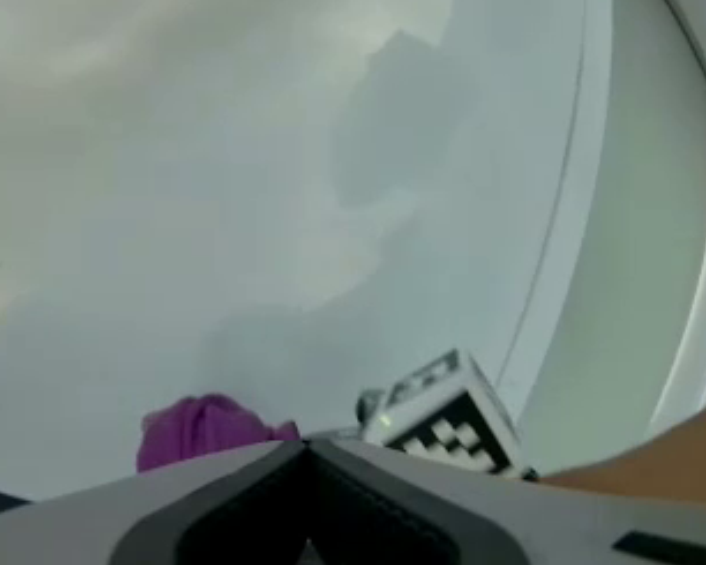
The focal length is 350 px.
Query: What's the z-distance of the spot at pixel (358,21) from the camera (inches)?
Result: It's roughly 12.6 in from the lens.
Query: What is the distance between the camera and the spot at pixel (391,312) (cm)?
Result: About 40.3 cm.
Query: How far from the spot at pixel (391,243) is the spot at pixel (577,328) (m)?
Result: I'd say 0.447 m.
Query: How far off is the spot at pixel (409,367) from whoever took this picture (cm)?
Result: Roughly 43.3 cm.
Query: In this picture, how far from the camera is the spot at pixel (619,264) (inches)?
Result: Around 26.1 in.
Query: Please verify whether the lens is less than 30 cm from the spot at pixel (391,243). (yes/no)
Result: No.
